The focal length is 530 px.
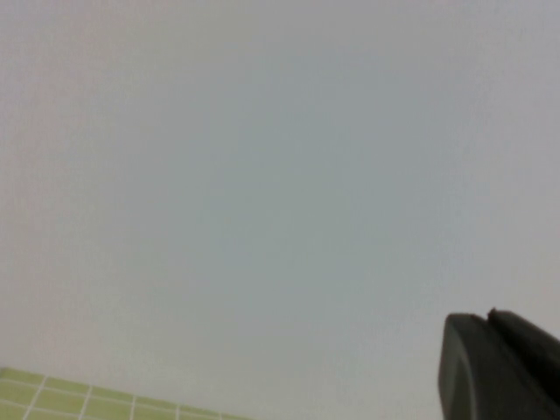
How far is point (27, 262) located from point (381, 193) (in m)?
0.318

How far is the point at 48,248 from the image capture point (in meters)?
0.467

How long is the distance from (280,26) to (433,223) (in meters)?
0.225

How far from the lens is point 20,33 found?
0.401 meters

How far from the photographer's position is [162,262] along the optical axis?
1.585 ft

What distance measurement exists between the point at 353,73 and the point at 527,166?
18.7 centimetres

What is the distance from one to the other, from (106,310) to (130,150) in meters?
0.155

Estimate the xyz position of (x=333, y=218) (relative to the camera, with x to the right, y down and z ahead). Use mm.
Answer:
(47, 3, 485)

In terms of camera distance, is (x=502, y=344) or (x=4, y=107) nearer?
(x=502, y=344)

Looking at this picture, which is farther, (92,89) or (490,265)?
(490,265)

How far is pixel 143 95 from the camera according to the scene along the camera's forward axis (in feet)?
1.402

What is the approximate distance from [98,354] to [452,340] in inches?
18.32

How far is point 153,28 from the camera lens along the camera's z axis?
1.343ft

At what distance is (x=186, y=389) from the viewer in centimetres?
53.5

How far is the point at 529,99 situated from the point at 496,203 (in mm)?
97

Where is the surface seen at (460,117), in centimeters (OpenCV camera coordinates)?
(15.3, -8.4, 46.1)

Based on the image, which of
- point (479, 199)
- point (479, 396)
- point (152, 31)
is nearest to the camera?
point (479, 396)

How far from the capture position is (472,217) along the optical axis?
50.0cm

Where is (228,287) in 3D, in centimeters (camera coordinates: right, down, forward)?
(-5.1, 6.8, 49.9)

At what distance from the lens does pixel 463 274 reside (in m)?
0.523

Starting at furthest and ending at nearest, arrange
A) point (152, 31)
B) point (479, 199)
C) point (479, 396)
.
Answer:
point (479, 199), point (152, 31), point (479, 396)

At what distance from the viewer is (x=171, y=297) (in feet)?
1.631

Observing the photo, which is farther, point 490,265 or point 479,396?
point 490,265
